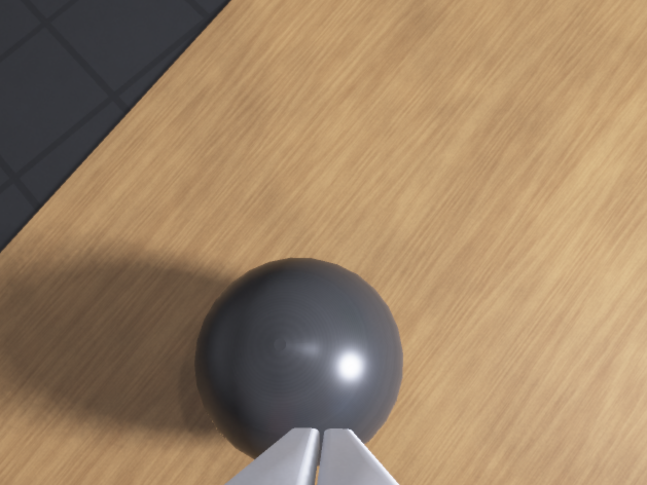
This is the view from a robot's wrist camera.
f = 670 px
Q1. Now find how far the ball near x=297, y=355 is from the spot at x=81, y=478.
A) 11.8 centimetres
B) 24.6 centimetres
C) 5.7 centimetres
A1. A) 11.8 centimetres

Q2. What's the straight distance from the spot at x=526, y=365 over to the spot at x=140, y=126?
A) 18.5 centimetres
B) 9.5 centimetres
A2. A) 18.5 centimetres

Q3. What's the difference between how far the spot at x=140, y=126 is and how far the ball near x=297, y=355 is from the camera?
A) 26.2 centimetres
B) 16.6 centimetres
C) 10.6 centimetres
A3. C) 10.6 centimetres

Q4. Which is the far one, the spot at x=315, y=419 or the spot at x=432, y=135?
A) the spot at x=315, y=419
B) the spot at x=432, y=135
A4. B) the spot at x=432, y=135

